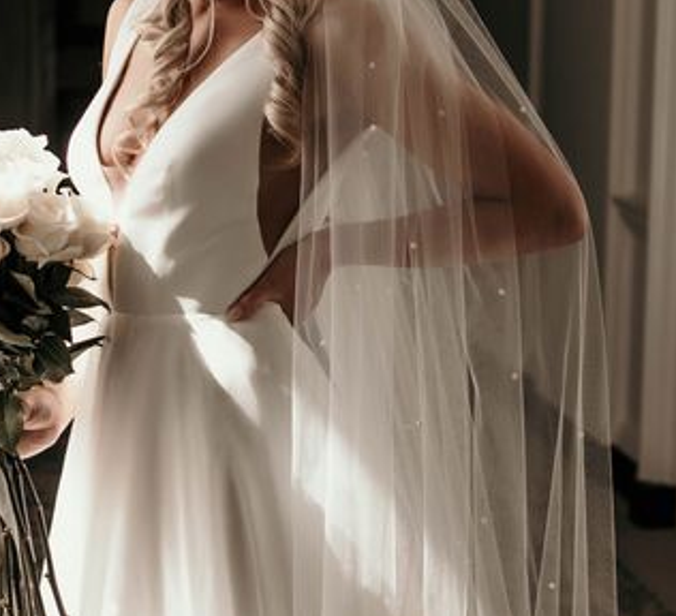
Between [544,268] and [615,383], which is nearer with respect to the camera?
[544,268]

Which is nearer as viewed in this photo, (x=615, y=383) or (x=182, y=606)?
(x=182, y=606)

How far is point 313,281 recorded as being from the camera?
2812 mm

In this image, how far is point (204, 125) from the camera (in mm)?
2788

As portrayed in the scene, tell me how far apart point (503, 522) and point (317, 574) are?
11.2 inches

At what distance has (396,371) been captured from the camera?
286cm

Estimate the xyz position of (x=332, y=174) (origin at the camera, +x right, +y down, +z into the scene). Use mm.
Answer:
(-7, -174, 2787)

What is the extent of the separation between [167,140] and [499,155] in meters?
0.44

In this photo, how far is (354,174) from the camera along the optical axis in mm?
2803

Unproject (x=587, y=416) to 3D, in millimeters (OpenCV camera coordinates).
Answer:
(350, 152, 2985)

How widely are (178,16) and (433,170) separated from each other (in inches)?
15.9

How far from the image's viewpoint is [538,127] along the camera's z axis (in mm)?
2843

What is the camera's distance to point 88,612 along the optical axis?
2889mm

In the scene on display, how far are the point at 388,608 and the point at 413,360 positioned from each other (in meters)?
0.33

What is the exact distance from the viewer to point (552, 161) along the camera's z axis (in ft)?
9.31

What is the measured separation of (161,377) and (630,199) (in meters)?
4.72

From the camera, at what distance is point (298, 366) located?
288 centimetres

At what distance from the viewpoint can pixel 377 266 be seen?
282cm

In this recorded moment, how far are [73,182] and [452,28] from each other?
583mm

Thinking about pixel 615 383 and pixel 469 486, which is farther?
pixel 615 383

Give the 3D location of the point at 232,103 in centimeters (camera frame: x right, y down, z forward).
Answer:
(-14, -26, 278)
